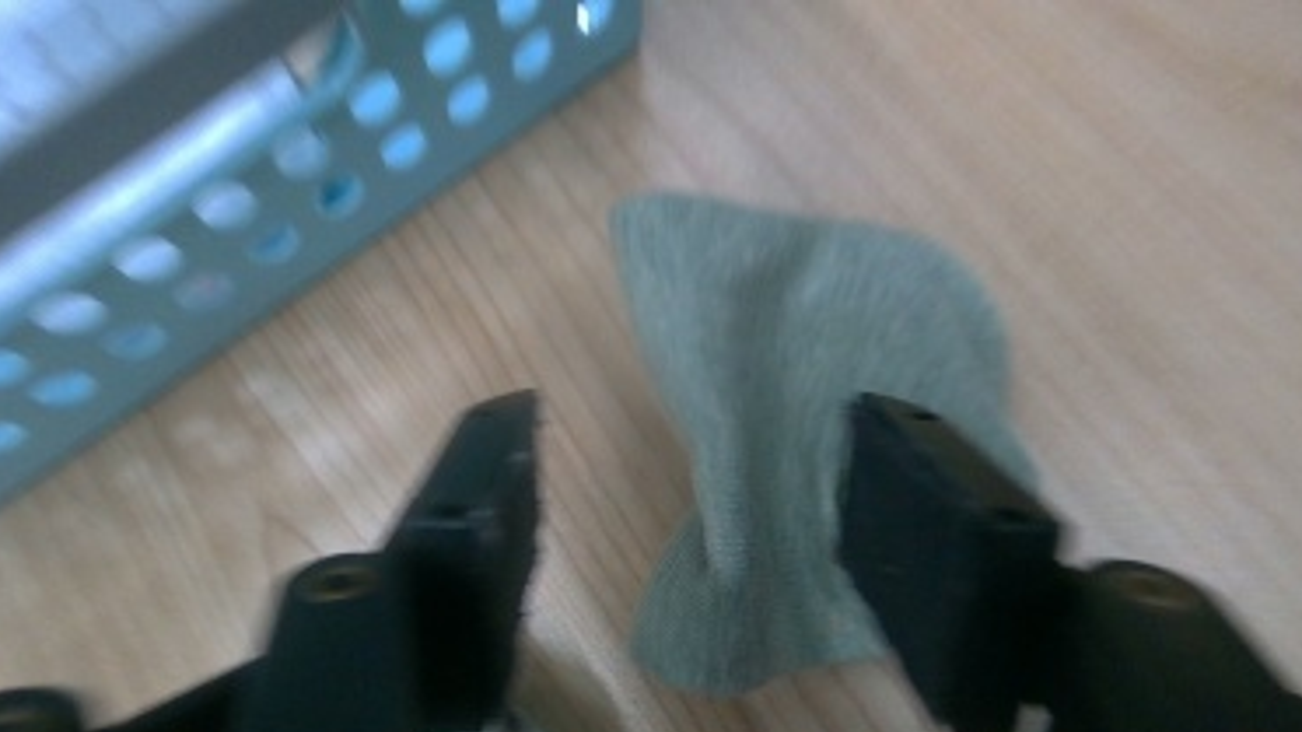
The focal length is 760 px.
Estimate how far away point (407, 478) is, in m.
0.151
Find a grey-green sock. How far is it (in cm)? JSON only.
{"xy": [796, 309], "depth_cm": 14.3}
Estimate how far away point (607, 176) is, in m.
0.162
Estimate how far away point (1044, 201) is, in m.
0.156
